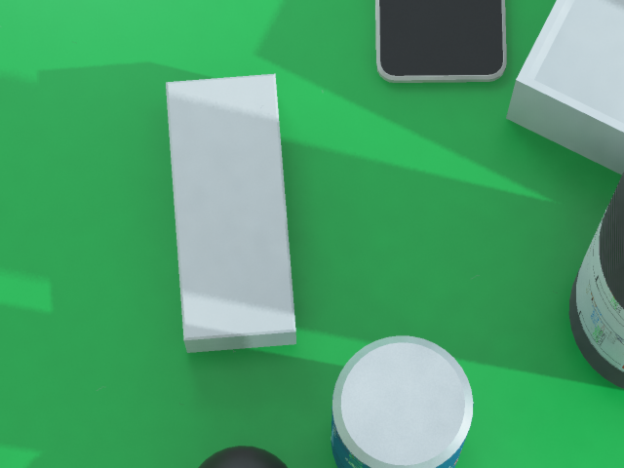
The can at (401, 407) is at a depth of 1.3 m.
The spot at (557, 47) is at a depth of 1.5 m.
Going straight from the can at (401, 407) to the spot at (620, 158) covers 0.2 m.
